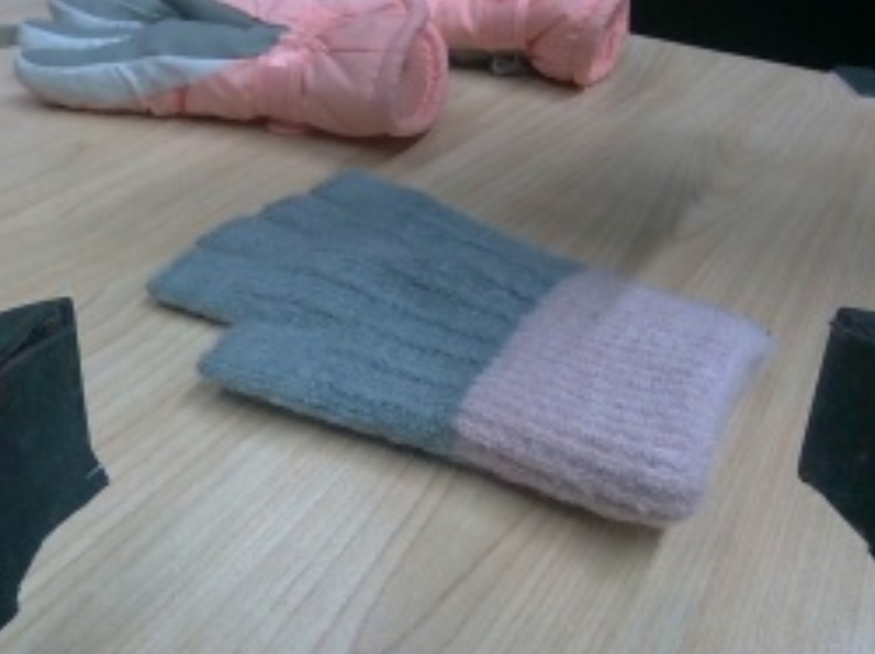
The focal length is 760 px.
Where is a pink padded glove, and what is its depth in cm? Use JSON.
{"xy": [537, 5], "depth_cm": 36.6}
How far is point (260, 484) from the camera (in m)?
0.169
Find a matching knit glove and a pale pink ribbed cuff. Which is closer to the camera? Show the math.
Matching knit glove: at (428, 333), depth ≈ 19.4 cm
Pale pink ribbed cuff: at (600, 403), depth ≈ 16.6 cm
Comparison: 16.6 < 19.4
Answer: pale pink ribbed cuff
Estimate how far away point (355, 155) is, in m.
0.313
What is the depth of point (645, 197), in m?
0.289
